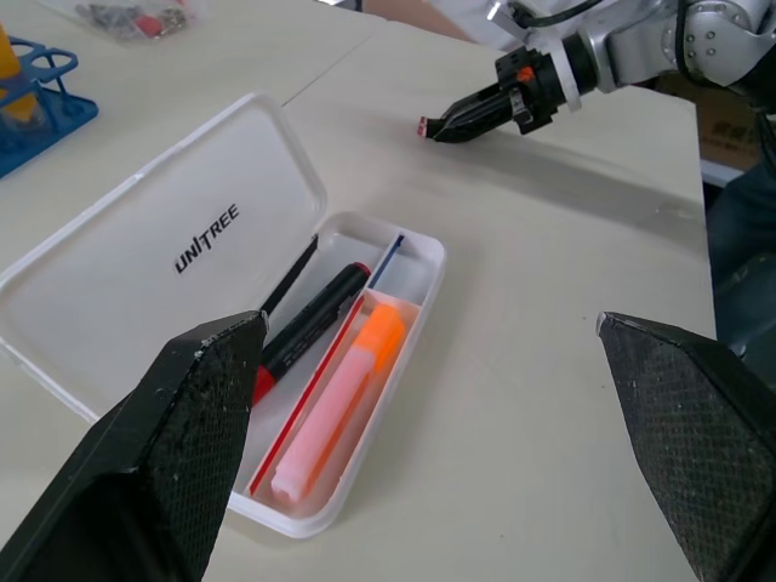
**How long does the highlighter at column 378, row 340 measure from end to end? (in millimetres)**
113

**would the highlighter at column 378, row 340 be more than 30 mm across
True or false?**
False.

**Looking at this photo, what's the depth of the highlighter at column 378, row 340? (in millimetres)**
255

